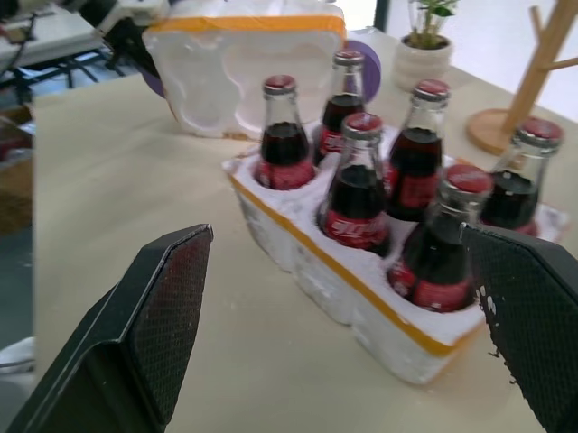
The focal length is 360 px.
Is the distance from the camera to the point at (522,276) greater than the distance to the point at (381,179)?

No.

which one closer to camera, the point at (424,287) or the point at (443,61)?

point at (424,287)

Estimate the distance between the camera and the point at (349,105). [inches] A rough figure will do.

14

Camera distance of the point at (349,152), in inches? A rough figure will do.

10

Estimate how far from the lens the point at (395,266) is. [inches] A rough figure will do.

10

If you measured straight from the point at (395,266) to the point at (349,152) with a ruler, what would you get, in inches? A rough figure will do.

3

